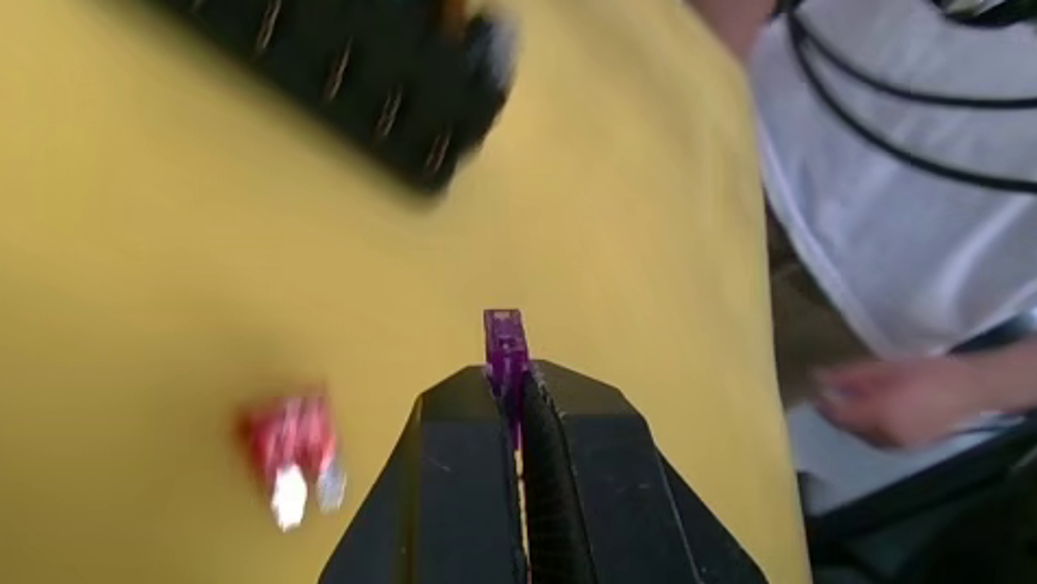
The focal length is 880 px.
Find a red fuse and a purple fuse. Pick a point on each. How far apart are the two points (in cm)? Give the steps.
Red fuse: at (288, 434), depth ≈ 14.2 cm
Purple fuse: at (506, 349), depth ≈ 10.0 cm
Difference across the image ≈ 3.5 cm
Depth difference = 14.2 - 10.0 = 4.2 cm
Straight-line distance = √(difference across the image² + depth difference²) = √(3.5² + 4.2²) = 5.5 cm
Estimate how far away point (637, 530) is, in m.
0.066
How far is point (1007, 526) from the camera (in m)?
0.287
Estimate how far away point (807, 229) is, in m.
0.835
